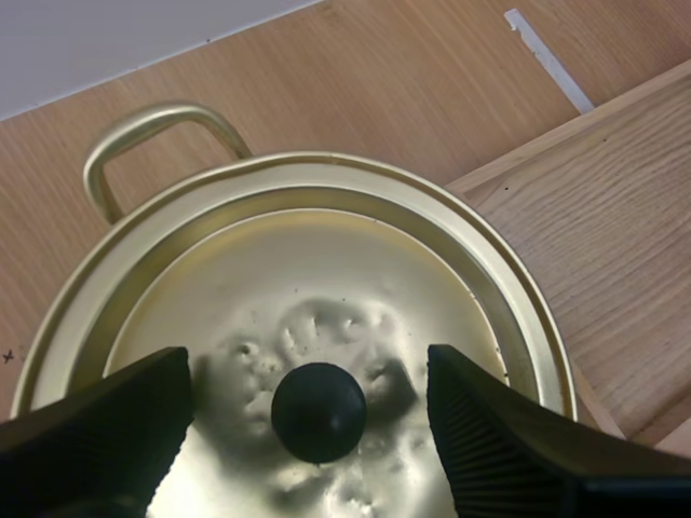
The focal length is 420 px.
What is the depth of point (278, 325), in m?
0.136
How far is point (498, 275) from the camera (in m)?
0.150
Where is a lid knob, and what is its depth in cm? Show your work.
Pixel: (319, 410)
Opposite edges: (319, 363), (319, 463)
Apparent span = 463 - 363 = 100 px
Actual span: about 2.7 cm
Distance from the camera = focal length * actual span / apparent span = 420 * 2.7 / 100 = 11.3 cm
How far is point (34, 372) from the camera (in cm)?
12.4
